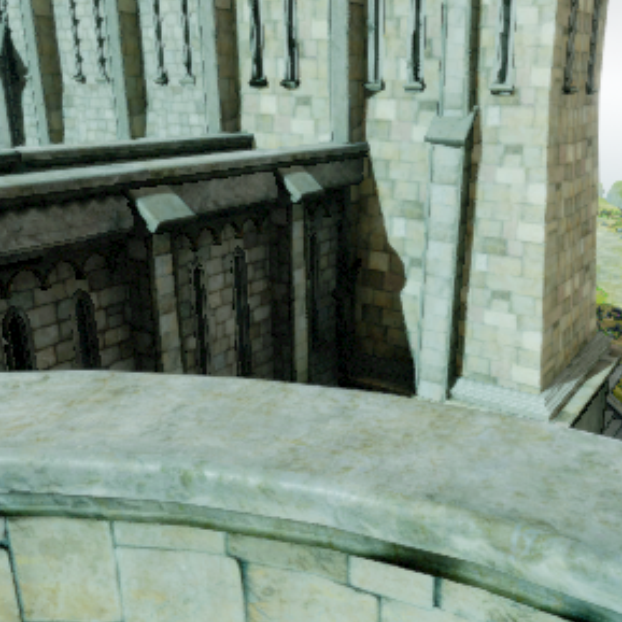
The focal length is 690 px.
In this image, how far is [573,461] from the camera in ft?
8.25

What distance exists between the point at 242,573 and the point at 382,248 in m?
12.7

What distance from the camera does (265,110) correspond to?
1642 cm

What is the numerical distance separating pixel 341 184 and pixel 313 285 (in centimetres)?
223

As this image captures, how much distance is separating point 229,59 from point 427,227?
6538mm

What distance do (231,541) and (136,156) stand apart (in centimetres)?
1255

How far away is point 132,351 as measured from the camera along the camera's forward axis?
11293mm

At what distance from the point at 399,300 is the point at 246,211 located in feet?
14.1

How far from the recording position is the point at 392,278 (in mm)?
15160

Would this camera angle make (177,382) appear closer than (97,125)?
Yes

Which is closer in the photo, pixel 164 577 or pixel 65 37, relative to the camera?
pixel 164 577

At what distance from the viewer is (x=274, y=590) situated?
9.41ft

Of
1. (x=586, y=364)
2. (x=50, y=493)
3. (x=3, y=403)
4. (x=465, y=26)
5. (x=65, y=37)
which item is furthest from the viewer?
(x=65, y=37)

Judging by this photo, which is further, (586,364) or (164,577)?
(586,364)

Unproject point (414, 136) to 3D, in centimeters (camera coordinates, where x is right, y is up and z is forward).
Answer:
(221, 365, 1417)

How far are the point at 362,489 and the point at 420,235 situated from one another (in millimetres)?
12499

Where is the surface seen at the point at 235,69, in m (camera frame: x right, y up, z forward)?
(-1.68, 5.73, 16.67)

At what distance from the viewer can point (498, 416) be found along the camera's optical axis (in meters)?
2.89

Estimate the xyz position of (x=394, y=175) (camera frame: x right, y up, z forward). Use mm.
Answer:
(1862, 2919, 14625)

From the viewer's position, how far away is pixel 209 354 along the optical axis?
12657 mm

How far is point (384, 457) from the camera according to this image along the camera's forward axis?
2.62m

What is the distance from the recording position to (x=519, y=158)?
42.2 feet

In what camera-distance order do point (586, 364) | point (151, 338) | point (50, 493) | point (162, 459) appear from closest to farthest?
point (162, 459) < point (50, 493) < point (151, 338) < point (586, 364)
